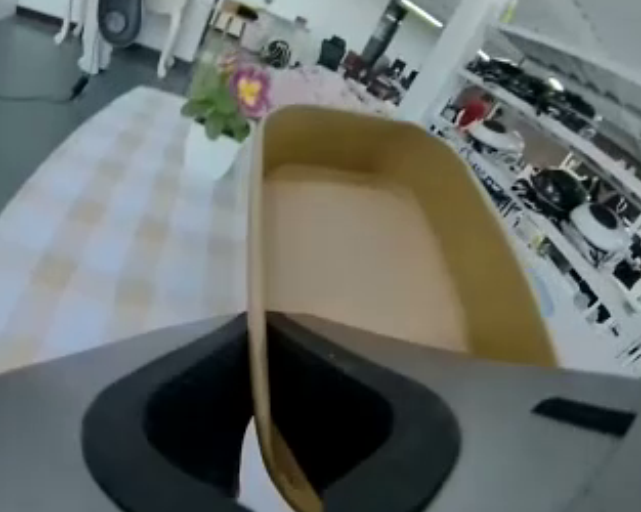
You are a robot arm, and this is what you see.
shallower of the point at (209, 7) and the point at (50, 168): the point at (50, 168)
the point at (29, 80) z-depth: 4 ft
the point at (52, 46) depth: 5 ft
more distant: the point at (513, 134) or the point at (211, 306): the point at (513, 134)
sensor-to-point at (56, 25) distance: 5 ft
